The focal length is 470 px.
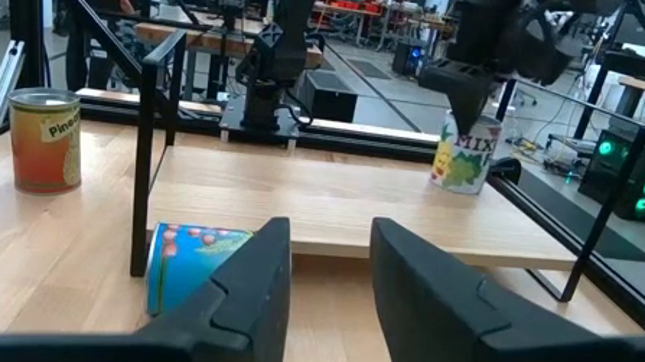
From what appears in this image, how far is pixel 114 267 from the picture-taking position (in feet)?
1.275

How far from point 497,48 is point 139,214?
36.3 centimetres

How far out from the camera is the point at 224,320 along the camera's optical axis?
0.199ft

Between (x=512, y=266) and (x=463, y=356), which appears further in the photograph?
(x=512, y=266)

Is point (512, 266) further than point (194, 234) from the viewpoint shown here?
Yes

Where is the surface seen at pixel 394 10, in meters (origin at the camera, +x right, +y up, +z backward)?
(0.632, 1.506, -4.167)

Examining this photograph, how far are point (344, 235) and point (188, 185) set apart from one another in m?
0.161

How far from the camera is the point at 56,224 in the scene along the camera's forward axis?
1.416ft

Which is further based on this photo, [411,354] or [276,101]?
[276,101]

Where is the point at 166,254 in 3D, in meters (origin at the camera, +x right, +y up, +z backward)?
(-0.107, -0.051, -0.320)

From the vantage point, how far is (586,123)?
369.4 centimetres

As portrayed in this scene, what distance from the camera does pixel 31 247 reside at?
392mm

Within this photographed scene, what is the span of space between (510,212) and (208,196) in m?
0.334

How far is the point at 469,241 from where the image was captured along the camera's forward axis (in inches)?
18.02

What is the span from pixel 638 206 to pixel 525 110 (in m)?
1.285

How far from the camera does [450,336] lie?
6.8 centimetres

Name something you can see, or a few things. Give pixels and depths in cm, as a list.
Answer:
- shelf [357,195]: 50.8 cm
- can [461,155]: 53.4 cm

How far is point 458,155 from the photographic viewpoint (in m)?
0.535
